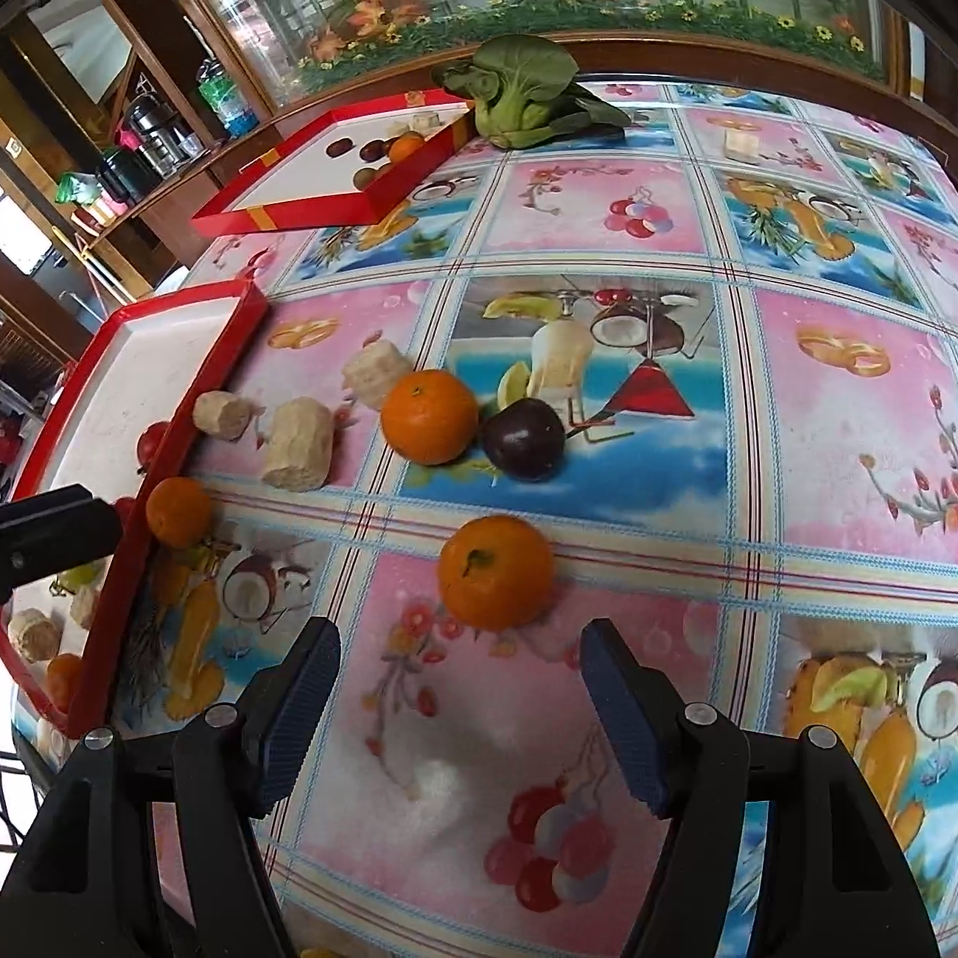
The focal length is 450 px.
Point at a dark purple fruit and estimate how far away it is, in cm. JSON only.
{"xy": [525, 439], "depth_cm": 14.6}
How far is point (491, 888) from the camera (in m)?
0.107
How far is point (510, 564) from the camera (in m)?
0.123
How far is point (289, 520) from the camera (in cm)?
18.9
